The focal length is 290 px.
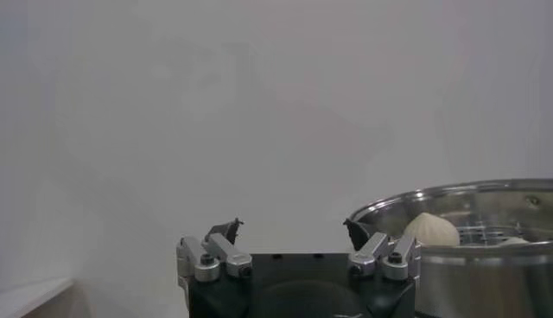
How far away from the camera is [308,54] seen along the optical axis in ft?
1.982

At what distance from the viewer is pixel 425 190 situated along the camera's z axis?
480mm

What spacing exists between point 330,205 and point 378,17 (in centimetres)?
41.5

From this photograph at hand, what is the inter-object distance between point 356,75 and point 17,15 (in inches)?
28.16

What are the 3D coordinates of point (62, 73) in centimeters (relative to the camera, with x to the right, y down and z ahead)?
(-45.7, -18.5, 59.8)

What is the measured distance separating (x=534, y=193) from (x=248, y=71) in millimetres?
530

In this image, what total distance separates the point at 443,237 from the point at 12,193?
847 mm

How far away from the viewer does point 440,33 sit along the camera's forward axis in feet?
1.968

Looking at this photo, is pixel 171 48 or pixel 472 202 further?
pixel 171 48

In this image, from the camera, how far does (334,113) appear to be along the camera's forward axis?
2.034ft

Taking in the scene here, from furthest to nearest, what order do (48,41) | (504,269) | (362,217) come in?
(48,41) → (362,217) → (504,269)

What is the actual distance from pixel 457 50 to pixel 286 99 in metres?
0.382

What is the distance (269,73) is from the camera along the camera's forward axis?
60.8 centimetres

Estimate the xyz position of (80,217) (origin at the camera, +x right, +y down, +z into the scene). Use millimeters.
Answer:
(-440, 127, 629)

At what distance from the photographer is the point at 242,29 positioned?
59.6cm

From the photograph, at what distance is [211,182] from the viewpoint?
63.2 cm

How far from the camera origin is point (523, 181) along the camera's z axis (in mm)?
409

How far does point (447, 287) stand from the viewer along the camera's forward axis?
9.43 inches

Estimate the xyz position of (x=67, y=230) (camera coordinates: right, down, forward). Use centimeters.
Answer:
(-47.1, 15.7, 63.0)

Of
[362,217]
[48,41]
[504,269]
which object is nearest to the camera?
[504,269]

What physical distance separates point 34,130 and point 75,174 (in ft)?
0.409

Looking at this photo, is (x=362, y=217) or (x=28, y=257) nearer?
(x=362, y=217)
